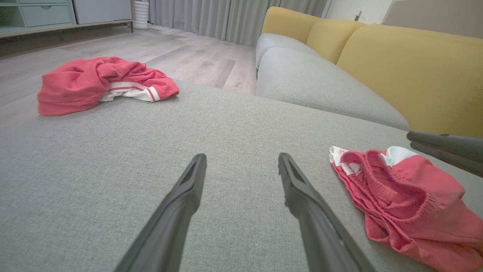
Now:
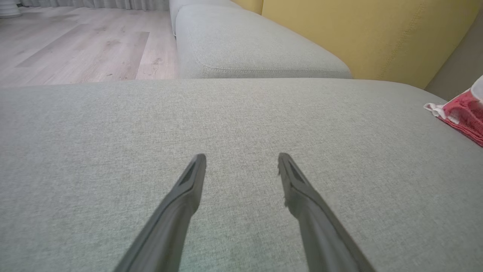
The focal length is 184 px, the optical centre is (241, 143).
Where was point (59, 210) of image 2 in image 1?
[226, 137]
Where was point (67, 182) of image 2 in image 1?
[227, 128]
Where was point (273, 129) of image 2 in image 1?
[332, 138]
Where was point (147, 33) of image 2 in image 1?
[234, 61]
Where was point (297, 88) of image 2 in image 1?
[354, 123]
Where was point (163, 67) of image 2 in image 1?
[241, 90]
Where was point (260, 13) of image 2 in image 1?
[335, 63]
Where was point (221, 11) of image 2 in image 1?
[302, 56]
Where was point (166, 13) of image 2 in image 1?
[252, 48]
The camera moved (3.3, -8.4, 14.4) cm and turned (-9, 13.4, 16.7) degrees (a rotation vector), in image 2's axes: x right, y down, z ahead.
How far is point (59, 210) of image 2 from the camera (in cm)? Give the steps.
Match in image 1: (226, 137)
Lens distortion: too large to triangulate
Estimated depth ≈ 12.4 cm
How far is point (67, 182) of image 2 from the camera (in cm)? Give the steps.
Match in image 1: (227, 128)
Lens distortion: too large to triangulate
Estimated depth ≈ 14.0 cm
